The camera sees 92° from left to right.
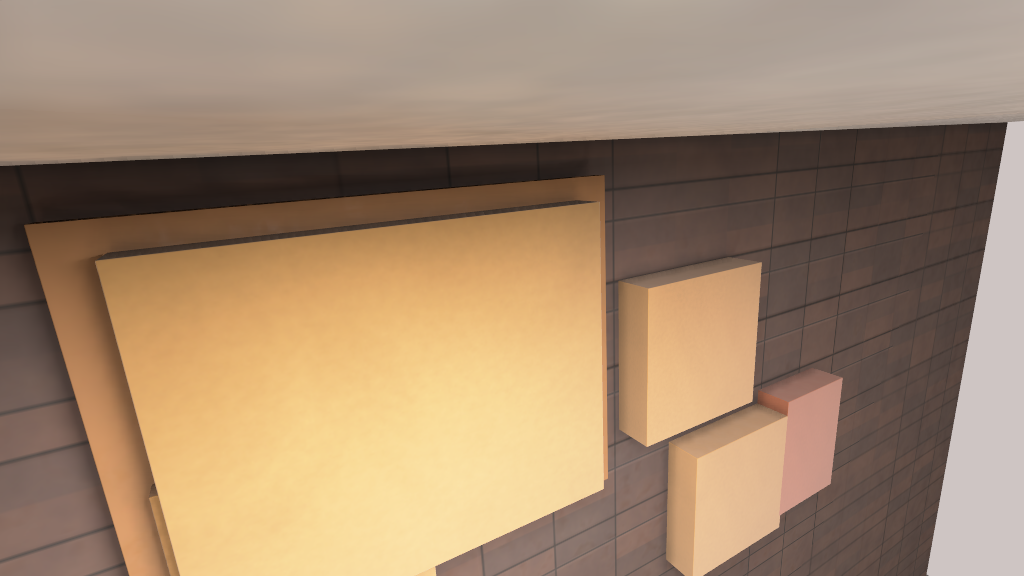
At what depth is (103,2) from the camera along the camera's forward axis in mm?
91

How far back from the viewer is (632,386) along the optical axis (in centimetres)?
135.2

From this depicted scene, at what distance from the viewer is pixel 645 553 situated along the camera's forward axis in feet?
5.267

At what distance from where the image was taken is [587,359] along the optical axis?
3.691 feet

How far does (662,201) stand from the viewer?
4.434 ft

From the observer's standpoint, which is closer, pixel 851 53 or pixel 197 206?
pixel 851 53

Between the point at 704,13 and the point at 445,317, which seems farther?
the point at 445,317

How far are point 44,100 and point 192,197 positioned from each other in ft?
2.392

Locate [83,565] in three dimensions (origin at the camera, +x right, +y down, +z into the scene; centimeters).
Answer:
(-72.6, 47.0, 85.0)

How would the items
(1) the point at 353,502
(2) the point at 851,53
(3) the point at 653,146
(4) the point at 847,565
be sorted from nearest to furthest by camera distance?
1. (2) the point at 851,53
2. (1) the point at 353,502
3. (3) the point at 653,146
4. (4) the point at 847,565

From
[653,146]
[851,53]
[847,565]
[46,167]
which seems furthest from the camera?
[847,565]

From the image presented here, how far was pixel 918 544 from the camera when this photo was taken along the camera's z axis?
2817mm

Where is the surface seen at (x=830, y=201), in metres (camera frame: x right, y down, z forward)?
(1.108, -0.301, 1.745)

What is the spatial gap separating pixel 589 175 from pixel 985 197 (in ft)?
7.866

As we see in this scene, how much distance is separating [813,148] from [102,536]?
205.5cm

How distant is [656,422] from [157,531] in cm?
110.2

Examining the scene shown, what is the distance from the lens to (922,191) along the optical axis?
2.060m

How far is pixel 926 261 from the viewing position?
2.199 meters

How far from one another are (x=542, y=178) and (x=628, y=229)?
300 millimetres

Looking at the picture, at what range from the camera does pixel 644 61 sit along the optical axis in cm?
18.5

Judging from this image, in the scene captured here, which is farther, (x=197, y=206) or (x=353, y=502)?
(x=353, y=502)

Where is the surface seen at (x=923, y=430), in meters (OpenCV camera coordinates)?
(2.086, 0.722, 2.542)

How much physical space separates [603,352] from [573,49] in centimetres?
114.2
